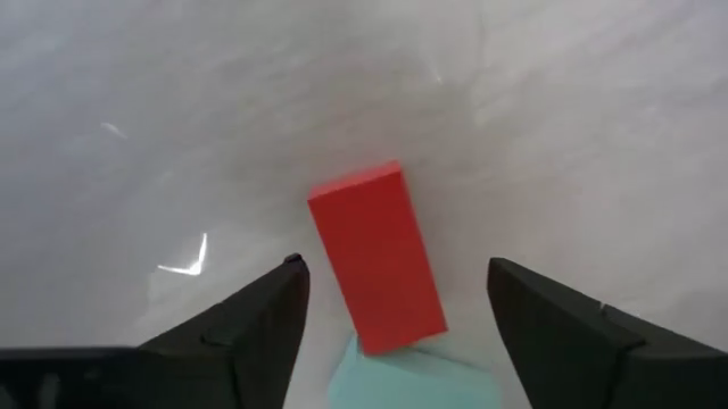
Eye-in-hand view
Where along the depth axis is the red block seen at (375, 256), counting from the camera (meters)? Roughly is fine.
Answer:
0.12 m.
How far is point (639, 324) from where the picture was taken (meters)? Roughly is fine.
Answer:
0.07 m.
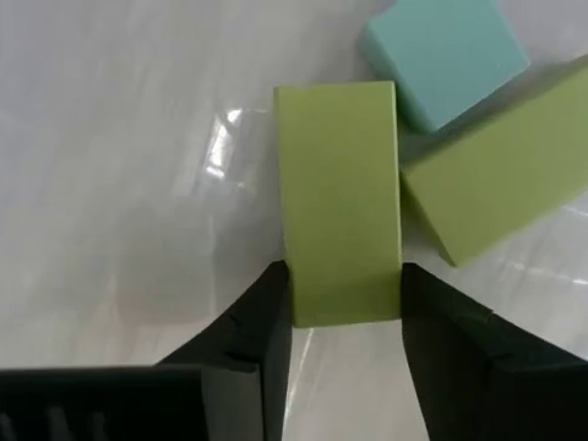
Where along the depth axis is point (297, 260), counting from the camera (meters)? Roughly is fine.
Answer:
0.10 m.
How far is the yellow-green block seen at (337, 195) from where the picture was taken (meters)? Roughly is fine.
Answer:
0.10 m.
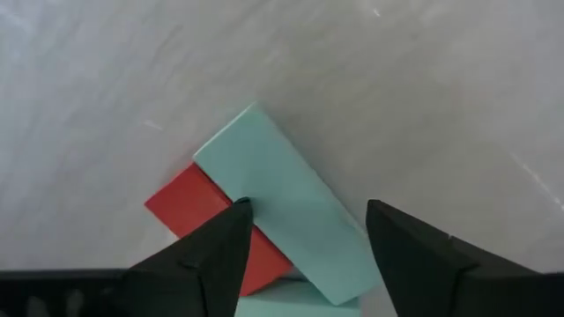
Where along the depth axis is the mint block seen at (291, 211), counting from the camera (meters)? Roughly is fine.
Answer:
0.11 m.
How far is the red block seen at (198, 211) from where the picture was taken (meters)? Roughly is fine.
Answer:
0.11 m.
